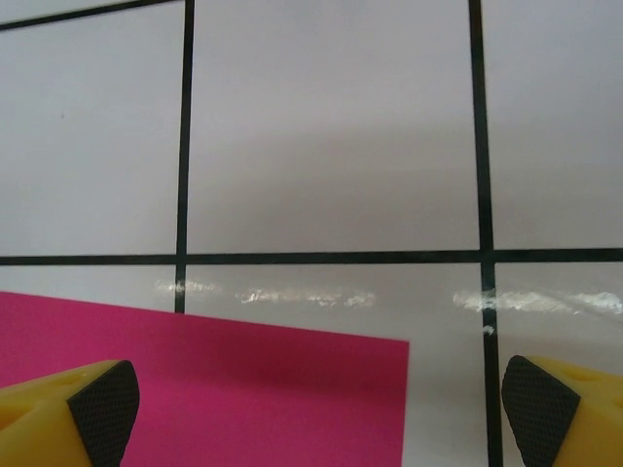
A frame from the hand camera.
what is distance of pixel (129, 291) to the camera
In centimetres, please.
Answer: 13.8 cm
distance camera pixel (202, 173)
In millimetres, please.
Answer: 136 mm
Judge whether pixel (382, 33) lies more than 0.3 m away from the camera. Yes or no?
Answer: no
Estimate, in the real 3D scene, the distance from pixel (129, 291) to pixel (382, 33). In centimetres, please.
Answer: 12.5 cm
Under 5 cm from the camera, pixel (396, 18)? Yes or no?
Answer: no
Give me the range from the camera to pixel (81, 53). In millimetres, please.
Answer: 152 mm
